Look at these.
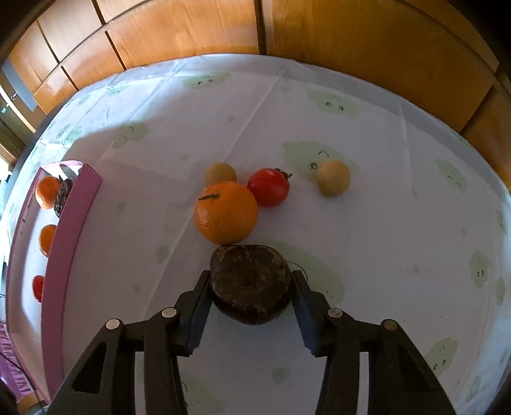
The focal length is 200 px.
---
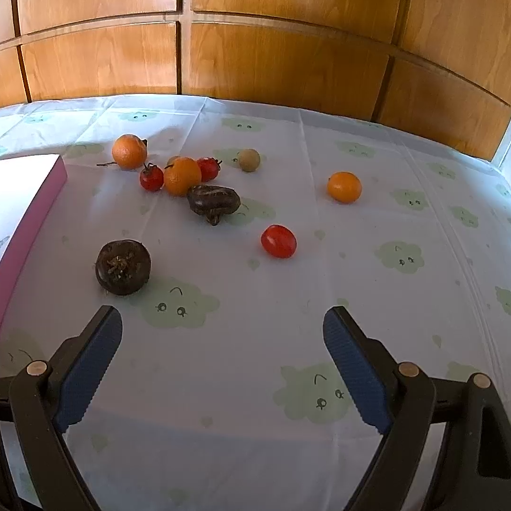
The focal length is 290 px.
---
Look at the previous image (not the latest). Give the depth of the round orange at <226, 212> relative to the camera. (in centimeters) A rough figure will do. approximately 11 cm
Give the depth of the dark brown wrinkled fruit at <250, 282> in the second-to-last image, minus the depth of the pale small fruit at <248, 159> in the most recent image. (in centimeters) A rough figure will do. -23 cm
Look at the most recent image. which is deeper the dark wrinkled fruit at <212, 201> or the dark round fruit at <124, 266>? the dark wrinkled fruit
